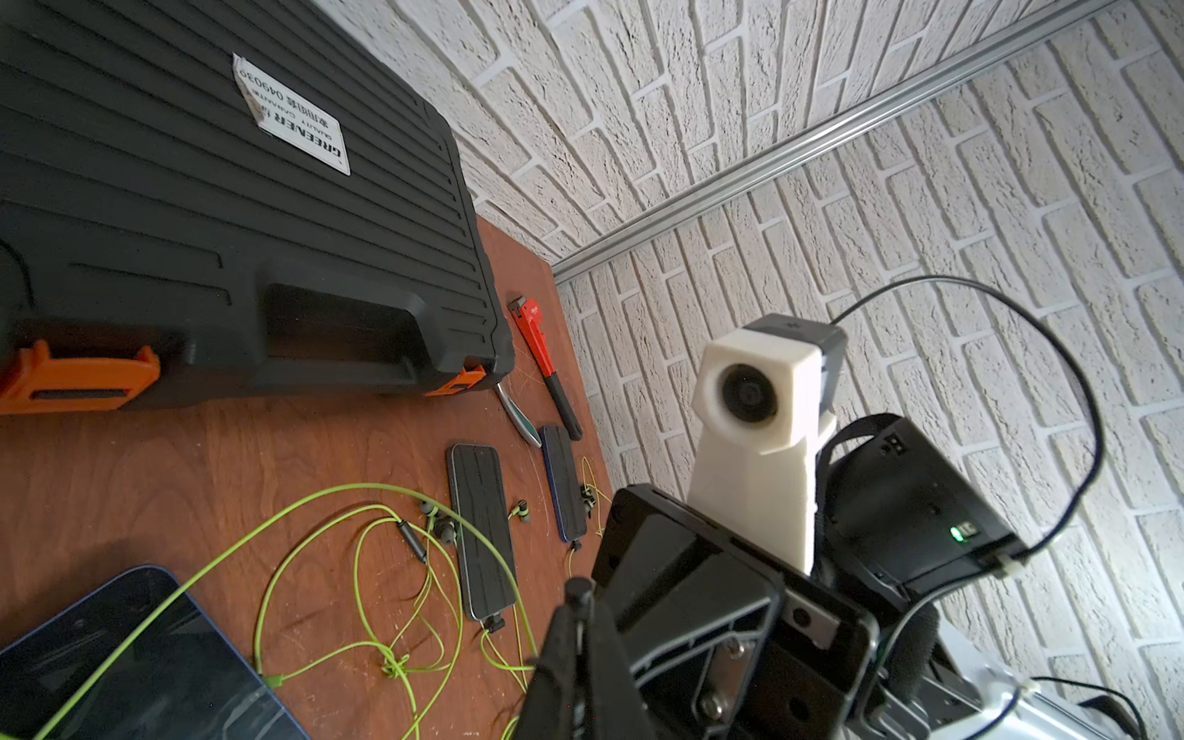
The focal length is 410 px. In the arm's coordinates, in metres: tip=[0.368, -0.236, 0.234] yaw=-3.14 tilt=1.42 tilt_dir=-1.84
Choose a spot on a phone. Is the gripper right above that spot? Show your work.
Phone: pixel (179, 689)
Where the gripper would land: (135, 710)
Error right in the picture: about 0.010 m
Error up in the picture: about 0.008 m
Picture right, in the arm's axes = (cos(yaw), sin(yaw)) = (cos(-3.14), sin(-3.14)) = (-1.000, -0.002)
Picture up, in the arm's axes = (-sin(yaw), cos(yaw)) = (0.002, -1.000)
Move = error right * picture right + error up * picture up = 0.010 * (-1.000, -0.002) + 0.008 * (0.002, -1.000) = (-0.010, -0.008) m
Target = tip + move = (0.368, -0.236) + (-0.010, -0.008) = (0.358, -0.244) m
Distance to move = sqrt((-0.010)^2 + (-0.008)^2) = 0.013 m
Lined up (within 0.02 m)? 0.013 < 0.02, so yes
